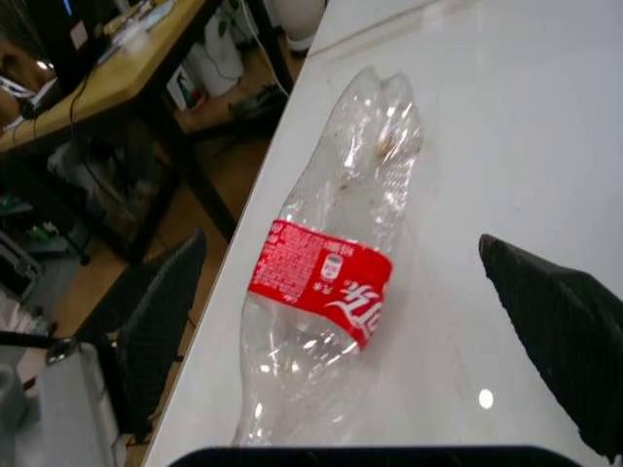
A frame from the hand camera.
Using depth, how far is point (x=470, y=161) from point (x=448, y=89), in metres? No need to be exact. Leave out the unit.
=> 0.07
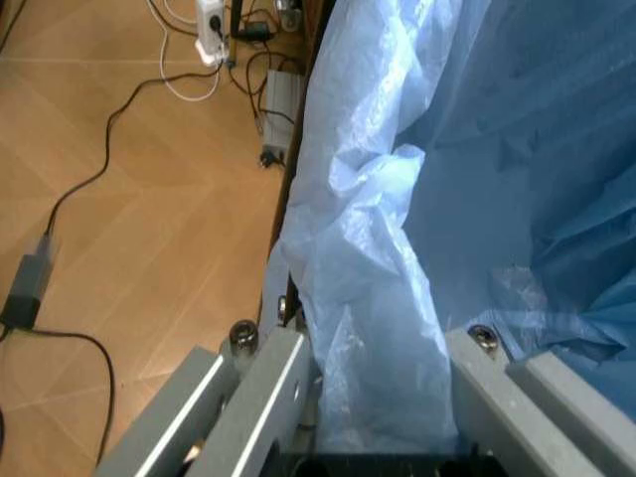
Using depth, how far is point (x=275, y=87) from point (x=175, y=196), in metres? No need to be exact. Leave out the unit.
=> 0.43
